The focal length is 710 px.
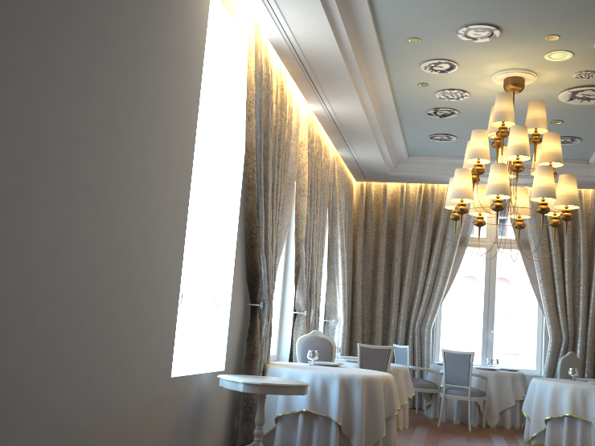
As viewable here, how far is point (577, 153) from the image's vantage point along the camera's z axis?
37.2 ft

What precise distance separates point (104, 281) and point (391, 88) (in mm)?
5563

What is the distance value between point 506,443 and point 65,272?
22.8 feet

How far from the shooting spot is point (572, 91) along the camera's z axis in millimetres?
8568

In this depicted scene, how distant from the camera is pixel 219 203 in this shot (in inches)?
285

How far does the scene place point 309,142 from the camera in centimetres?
967

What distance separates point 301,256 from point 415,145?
3231mm

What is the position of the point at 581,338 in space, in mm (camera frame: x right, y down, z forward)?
(4782, 1949, 12135)

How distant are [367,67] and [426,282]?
5.71 meters

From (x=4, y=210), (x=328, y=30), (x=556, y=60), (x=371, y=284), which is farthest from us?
(x=371, y=284)

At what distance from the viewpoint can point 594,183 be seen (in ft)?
40.0

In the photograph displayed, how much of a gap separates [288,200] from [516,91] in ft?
9.61

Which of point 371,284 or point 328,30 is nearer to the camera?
point 328,30

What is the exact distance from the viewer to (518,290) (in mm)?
19179

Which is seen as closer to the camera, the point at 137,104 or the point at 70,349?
the point at 70,349

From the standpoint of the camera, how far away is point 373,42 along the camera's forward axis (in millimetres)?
7519

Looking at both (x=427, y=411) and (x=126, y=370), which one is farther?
(x=427, y=411)

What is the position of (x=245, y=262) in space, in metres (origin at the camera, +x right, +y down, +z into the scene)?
(-0.55, 0.41, 7.47)

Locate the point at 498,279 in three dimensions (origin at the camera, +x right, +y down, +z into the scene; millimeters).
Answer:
(5416, 1515, 19340)

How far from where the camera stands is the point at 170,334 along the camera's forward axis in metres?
5.57

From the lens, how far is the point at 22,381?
367 centimetres

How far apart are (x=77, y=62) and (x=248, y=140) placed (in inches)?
128

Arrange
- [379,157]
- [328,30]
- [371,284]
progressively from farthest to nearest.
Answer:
[371,284] → [379,157] → [328,30]
